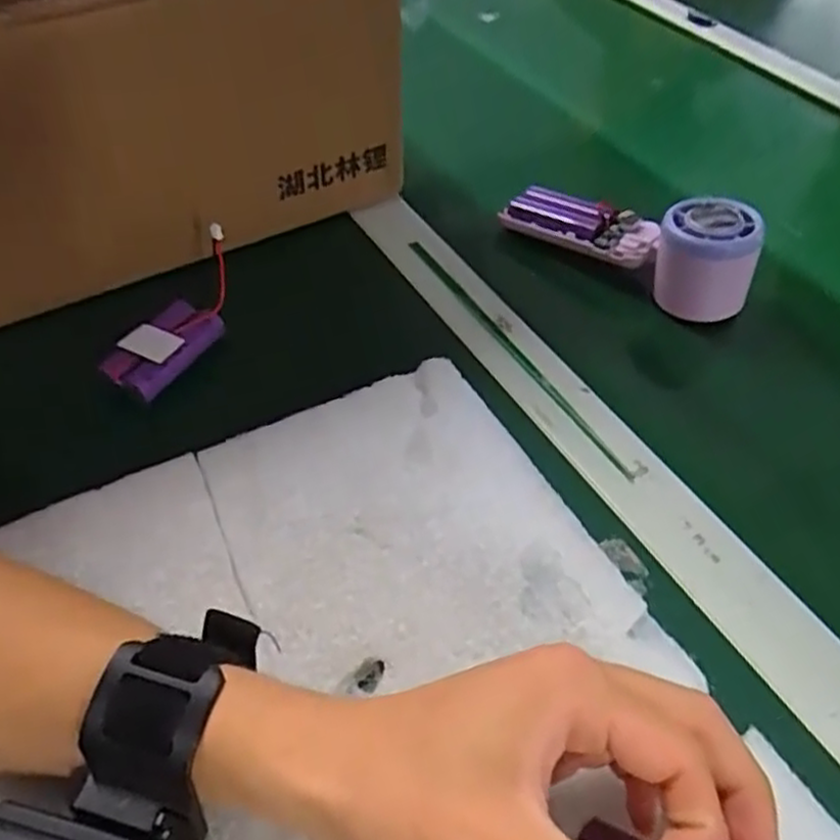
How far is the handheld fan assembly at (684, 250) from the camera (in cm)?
46.7
